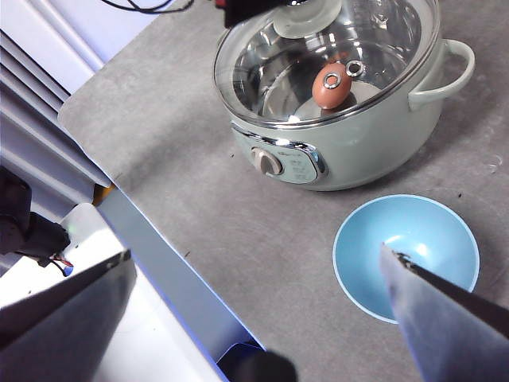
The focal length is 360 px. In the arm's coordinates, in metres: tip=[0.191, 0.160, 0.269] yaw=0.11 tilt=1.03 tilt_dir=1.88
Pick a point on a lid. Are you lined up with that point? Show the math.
Lid: at (271, 59)
Where the gripper would land if lowered vertically: (345, 375)
Gap right in the picture: about -0.034 m
Gap up in the picture: about 0.353 m
Picture right, in the arm's axes = (cos(yaw), sin(yaw)) = (cos(0.11), sin(0.11)) = (0.994, 0.110)
Picture up, in the arm's axes = (-sin(yaw), cos(yaw)) = (-0.110, 0.994)
Move = gap right * picture right + gap up * picture up = -0.034 * (0.994, 0.110) + 0.353 * (-0.110, 0.994) = (-0.073, 0.347) m
Goal = tip + move = (0.191, 0.160) + (-0.073, 0.347) = (0.118, 0.507) m
Distance to move = sqrt((-0.073)^2 + 0.347^2) = 0.355 m
Lined up (within 0.02 m)? 0.355 >= 0.02, so no
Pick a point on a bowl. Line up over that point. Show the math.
Bowl: at (421, 228)
Where the gripper would land if lowered vertically: (345, 375)
Gap right in the picture: about 0.095 m
Gap up in the picture: about 0.119 m
Picture right, in the arm's axes = (cos(yaw), sin(yaw)) = (cos(0.11), sin(0.11)) = (0.994, 0.110)
Picture up, in the arm's axes = (-sin(yaw), cos(yaw)) = (-0.110, 0.994)
Move = gap right * picture right + gap up * picture up = 0.095 * (0.994, 0.110) + 0.119 * (-0.110, 0.994) = (0.081, 0.129) m
Goal = tip + move = (0.191, 0.160) + (0.081, 0.129) = (0.272, 0.289) m
Distance to move = sqrt(0.081^2 + 0.129^2) = 0.152 m
Already lined up (within 0.02 m)? 0.152 >= 0.02, so no
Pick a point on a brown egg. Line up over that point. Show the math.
Brown egg: at (332, 83)
Where the gripper would land if lowered vertically: (345, 375)
Gap right in the picture: about 0.036 m (as if seen from straight overhead; perspective puts the point's pixel left of the landing spot)
Gap up in the picture: about 0.276 m
Picture right, in the arm's axes = (cos(yaw), sin(yaw)) = (cos(0.11), sin(0.11)) = (0.994, 0.110)
Picture up, in the arm's axes = (-sin(yaw), cos(yaw)) = (-0.110, 0.994)
Move = gap right * picture right + gap up * picture up = 0.036 * (0.994, 0.110) + 0.276 * (-0.110, 0.994) = (0.005, 0.278) m
Goal = tip + move = (0.191, 0.160) + (0.005, 0.278) = (0.196, 0.438) m
Distance to move = sqrt(0.005^2 + 0.278^2) = 0.278 m
Already lined up (within 0.02 m)? 0.278 >= 0.02, so no
